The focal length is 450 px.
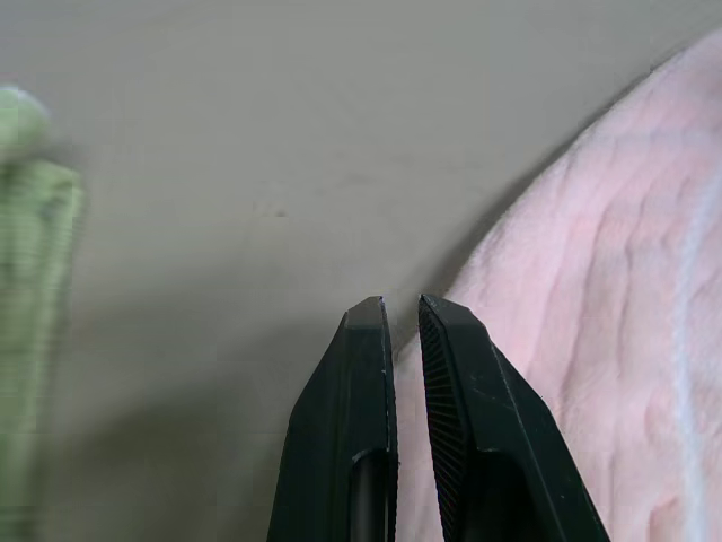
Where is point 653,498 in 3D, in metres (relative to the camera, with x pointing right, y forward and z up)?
(0.074, 0.110, -0.057)

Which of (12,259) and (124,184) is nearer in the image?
(12,259)

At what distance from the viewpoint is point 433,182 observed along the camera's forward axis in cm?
19.4

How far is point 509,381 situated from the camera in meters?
0.070

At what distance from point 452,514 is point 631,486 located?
0.245ft

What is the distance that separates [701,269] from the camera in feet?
0.531

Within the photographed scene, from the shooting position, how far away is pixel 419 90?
24.0 centimetres

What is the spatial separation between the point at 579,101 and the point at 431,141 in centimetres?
9.7

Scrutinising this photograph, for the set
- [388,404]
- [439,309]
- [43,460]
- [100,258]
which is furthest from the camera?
[100,258]

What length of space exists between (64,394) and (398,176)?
14.5 cm

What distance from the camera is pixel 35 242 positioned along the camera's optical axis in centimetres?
14.5

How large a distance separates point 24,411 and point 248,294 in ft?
0.228

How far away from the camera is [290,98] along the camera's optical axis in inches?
8.97

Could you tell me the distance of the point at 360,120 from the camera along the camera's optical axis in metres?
0.219

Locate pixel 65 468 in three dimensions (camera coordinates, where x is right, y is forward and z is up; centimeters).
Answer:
(-7.8, 11.6, -5.1)

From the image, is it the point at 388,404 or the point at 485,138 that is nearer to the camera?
the point at 388,404

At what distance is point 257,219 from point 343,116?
0.080m

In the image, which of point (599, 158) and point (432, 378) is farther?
point (599, 158)

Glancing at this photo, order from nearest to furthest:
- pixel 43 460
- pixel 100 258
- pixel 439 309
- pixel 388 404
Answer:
1. pixel 388 404
2. pixel 439 309
3. pixel 43 460
4. pixel 100 258

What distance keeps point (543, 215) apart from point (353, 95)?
121mm

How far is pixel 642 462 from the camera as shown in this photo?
0.116m

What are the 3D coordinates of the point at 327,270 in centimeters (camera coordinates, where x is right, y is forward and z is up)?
(-1.2, 16.1, 0.1)

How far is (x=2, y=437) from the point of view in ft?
0.361
